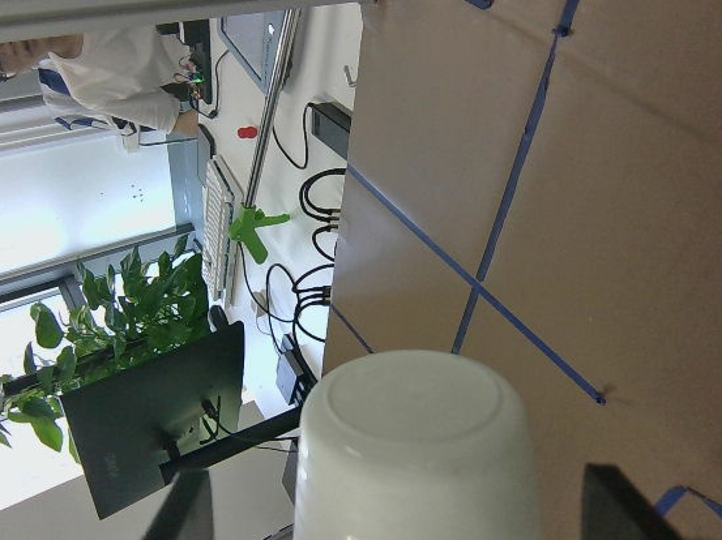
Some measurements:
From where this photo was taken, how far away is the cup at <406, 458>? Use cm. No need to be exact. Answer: ~14 cm.
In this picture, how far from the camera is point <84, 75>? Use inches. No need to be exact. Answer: ~57 in.
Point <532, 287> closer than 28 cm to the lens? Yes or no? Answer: No.
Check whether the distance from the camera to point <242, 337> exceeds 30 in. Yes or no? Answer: Yes.
